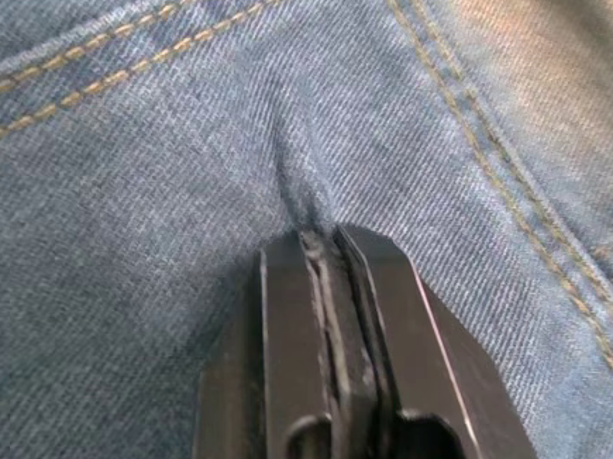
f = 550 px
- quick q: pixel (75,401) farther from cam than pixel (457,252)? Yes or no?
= no
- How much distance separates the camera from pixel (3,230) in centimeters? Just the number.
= 7.8
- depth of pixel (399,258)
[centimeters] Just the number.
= 7.7
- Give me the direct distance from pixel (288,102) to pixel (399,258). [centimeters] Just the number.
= 3.9
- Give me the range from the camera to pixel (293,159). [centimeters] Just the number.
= 9.7
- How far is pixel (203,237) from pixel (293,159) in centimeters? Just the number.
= 2.2
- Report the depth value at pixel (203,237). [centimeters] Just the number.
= 8.9
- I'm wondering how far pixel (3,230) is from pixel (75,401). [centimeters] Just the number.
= 2.7
